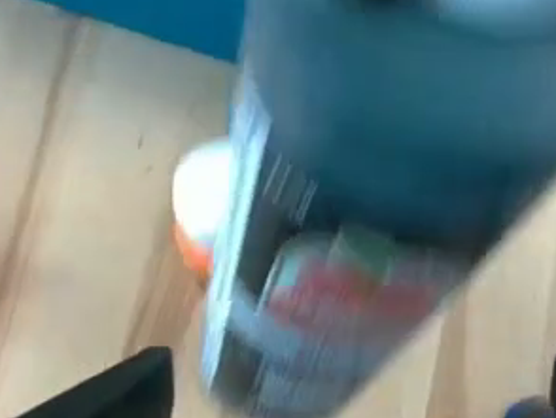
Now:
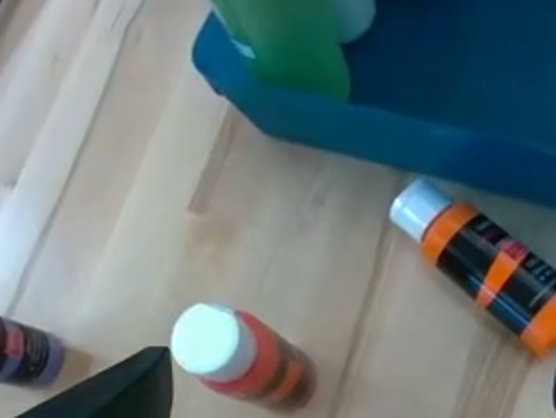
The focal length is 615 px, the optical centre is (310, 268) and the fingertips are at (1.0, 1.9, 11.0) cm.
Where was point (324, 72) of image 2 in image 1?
out of view
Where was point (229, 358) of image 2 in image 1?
out of view
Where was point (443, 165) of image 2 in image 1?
[111, 4]
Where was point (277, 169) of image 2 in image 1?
out of view
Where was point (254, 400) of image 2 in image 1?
out of view
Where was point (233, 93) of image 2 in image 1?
out of view
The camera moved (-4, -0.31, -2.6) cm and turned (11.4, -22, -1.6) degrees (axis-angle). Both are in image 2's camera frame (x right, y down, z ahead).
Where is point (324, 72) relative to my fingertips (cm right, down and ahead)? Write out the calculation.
Same point in image 1: out of view, so can't triangulate
Estimated depth ≈ 31.9 cm
Right of the camera = (x − centre x) × depth / focal length = (324 − 310) × 31.9 / 615 = 0.7 cm
Down from the camera = (y − centre y) × depth / focal length = (72 − 268) × 31.9 / 615 = -10.2 cm
Offset = (right, down, depth) − fingertips = (0.7, -10.2, 31.9) − (1.0, 1.9, 11.0) = (-0.3, -12.1, 20.9) cm
Between the fingers? no
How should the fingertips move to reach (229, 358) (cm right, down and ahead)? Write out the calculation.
Same point in image 1: out of view, so can't triangulate
Estimated depth ≈ 21.9 cm
Right of the camera = (x − centre x) × depth / focal length = (229 − 310) × 21.9 / 615 = -2.9 cm
Down from the camera = (y − centre y) × depth / focal length = (358 − 268) × 21.9 / 615 = 3.2 cm
Offset = (right, down, depth) − fingertips = (-2.9, 3.2, 21.9) − (1.0, 1.9, 11.0) = (-3.9, 1.3, 10.9) cm
Between the fingers? no
